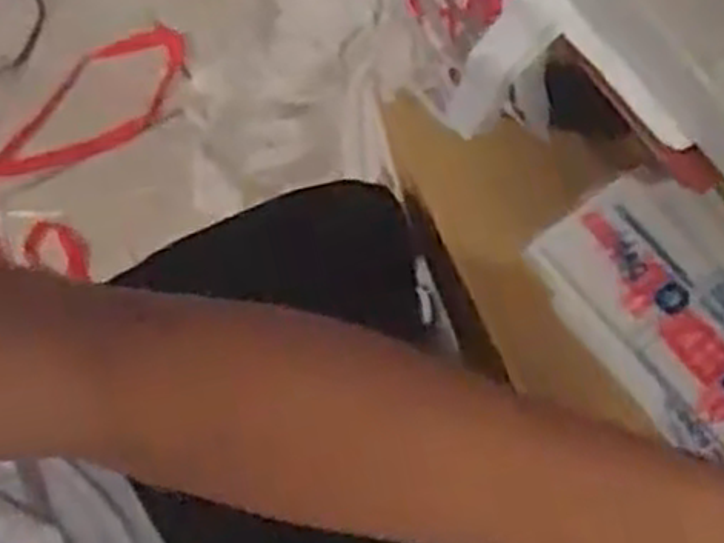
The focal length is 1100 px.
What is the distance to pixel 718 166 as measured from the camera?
0.50 metres

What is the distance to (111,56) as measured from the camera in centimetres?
156.2

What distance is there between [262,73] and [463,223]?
0.61m

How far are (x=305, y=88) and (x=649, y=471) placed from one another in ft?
3.31

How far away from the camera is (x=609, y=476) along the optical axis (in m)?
0.40

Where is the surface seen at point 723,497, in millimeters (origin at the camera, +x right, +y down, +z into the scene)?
(131, 82, 387)

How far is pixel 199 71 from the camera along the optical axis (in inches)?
60.79

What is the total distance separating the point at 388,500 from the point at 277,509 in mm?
44

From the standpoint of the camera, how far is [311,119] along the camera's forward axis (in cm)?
133.3

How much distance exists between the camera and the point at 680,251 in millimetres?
797

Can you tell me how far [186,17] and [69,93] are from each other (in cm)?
19.0

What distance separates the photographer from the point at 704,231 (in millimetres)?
793

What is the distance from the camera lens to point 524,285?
2.815 ft

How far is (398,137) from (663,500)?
0.54 meters

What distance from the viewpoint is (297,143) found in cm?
132.2

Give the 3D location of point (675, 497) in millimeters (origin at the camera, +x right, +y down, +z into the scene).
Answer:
(115, 82, 392)

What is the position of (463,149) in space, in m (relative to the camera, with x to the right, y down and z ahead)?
(0.084, -0.098, 0.882)
